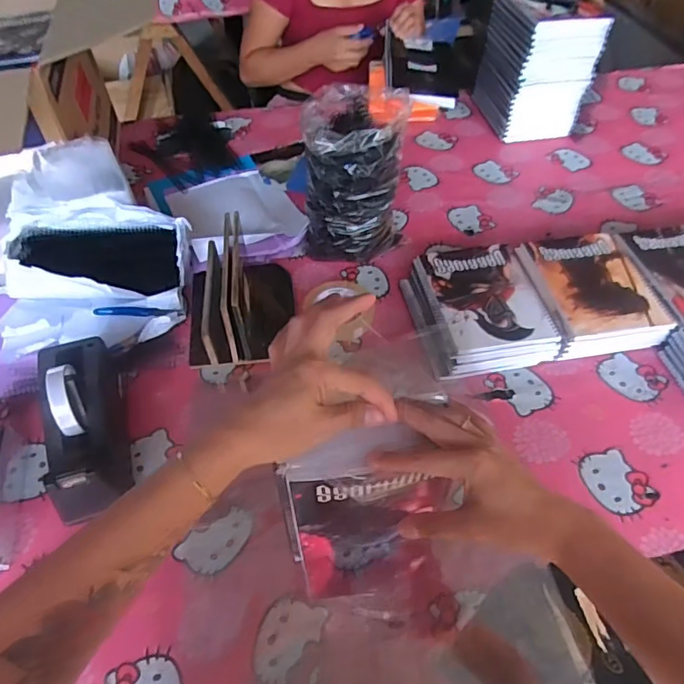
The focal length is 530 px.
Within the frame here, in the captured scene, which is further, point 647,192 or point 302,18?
point 302,18

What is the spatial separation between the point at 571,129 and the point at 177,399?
991 mm

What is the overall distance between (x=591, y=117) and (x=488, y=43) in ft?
0.943

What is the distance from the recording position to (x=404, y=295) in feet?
2.774

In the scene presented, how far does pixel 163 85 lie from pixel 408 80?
5.610ft

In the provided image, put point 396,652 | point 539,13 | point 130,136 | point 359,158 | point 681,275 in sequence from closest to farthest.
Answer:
1. point 396,652
2. point 359,158
3. point 681,275
4. point 539,13
5. point 130,136

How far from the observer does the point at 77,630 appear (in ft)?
1.053

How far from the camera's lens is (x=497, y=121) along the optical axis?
116.9cm

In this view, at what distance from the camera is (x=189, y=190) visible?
1.039 m

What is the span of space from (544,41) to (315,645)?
1.077 metres

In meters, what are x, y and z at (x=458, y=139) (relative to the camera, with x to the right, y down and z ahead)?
(0.256, -0.444, 1.167)

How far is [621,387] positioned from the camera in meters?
0.728

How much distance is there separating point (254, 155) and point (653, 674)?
41.92 inches

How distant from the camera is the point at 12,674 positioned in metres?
0.292

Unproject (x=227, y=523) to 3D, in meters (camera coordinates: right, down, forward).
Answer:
(-0.131, 0.208, 0.610)

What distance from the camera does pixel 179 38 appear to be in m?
2.248

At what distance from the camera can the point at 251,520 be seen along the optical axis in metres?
0.612

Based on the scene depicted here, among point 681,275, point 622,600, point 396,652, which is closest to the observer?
point 622,600

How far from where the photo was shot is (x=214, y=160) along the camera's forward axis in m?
1.126

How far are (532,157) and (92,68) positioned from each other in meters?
0.905

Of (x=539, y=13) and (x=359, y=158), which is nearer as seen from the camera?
(x=359, y=158)

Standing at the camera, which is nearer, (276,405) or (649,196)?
(276,405)

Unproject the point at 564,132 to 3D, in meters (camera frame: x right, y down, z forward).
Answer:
(0.480, -0.452, 1.145)
